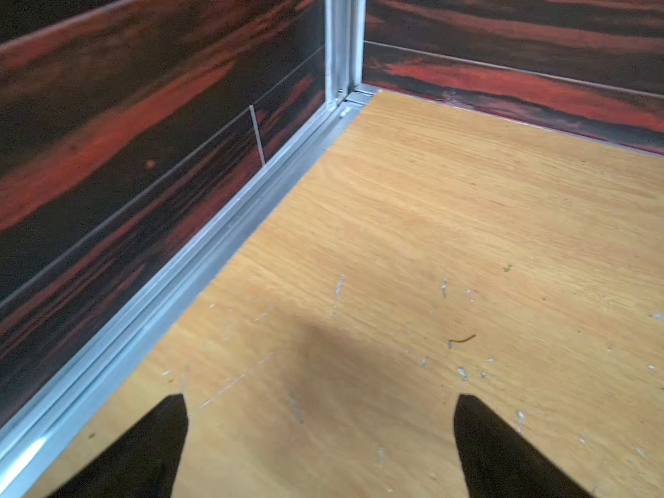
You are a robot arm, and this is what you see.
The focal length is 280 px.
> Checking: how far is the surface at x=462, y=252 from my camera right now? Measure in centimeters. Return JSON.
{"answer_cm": 25.3}
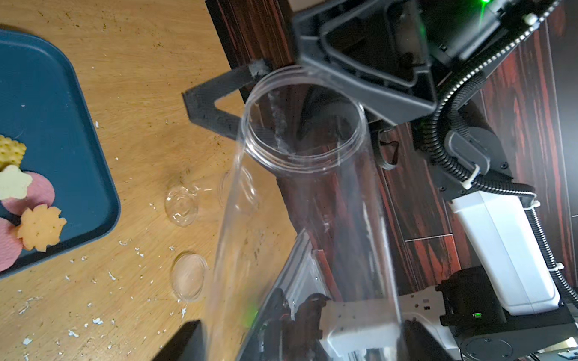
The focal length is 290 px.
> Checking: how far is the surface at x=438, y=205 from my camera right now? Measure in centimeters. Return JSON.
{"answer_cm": 67.6}
